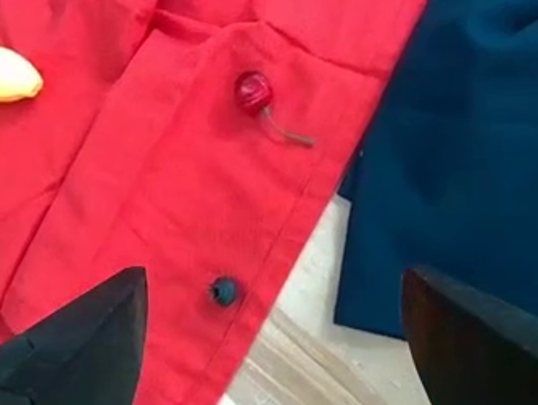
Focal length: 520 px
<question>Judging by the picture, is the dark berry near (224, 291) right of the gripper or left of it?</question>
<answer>Left</answer>
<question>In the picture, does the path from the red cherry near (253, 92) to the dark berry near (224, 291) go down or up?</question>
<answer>Down</answer>
